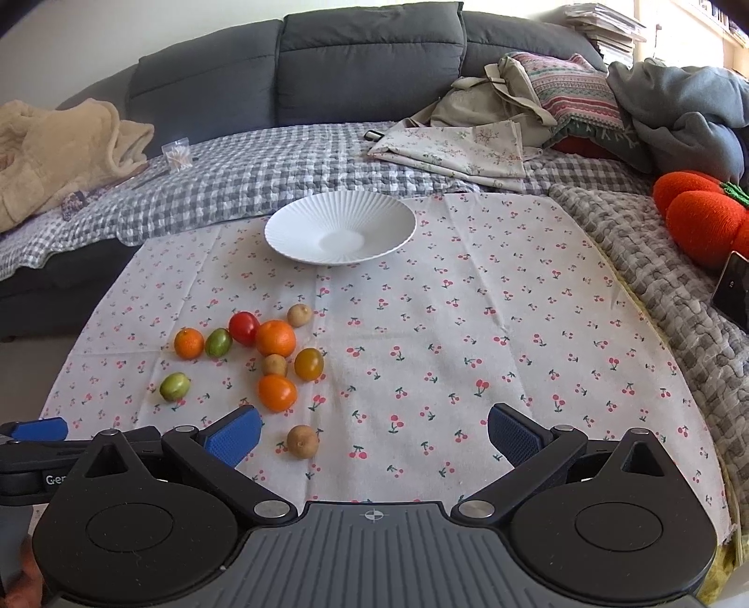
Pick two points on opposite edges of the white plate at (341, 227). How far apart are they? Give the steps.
Real size ≈ 21.6 cm
Edges: (265, 237), (415, 217)
Apparent size = √((415 - 265)² + (237 - 217)²) = 151 px
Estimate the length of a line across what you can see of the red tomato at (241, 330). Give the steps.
Real size ≈ 3.6 cm
Edges: (239, 342), (247, 311)
Apparent size = √((247 - 239)² + (342 - 311)²) = 32 px
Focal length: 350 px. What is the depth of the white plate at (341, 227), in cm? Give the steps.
Distance = focal length × real size / apparent size = 350 × 21.6 / 151 = 50.1 cm
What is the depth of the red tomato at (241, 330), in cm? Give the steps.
Distance = focal length × real size / apparent size = 350 × 3.6 / 32 = 39.4 cm
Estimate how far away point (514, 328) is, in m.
0.37
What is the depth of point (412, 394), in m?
0.32
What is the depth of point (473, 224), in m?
0.54
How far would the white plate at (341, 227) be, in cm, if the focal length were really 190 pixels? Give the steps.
Distance = focal length × real size / apparent size = 190 × 21.6 / 151 = 27.2 cm
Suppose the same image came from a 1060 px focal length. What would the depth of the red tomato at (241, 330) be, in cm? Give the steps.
Distance = focal length × real size / apparent size = 1060 × 3.6 / 32 = 119.2 cm
